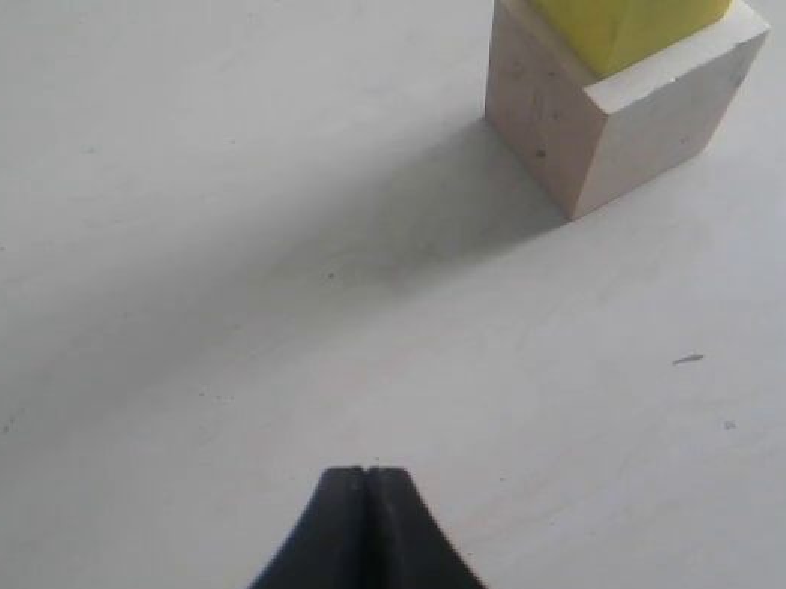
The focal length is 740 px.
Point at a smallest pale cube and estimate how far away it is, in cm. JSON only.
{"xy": [593, 135], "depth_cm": 30.3}
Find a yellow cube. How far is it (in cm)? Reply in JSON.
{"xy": [612, 33], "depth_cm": 27.6}
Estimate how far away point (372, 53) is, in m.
0.41
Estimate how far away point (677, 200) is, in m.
0.36
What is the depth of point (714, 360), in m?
0.32
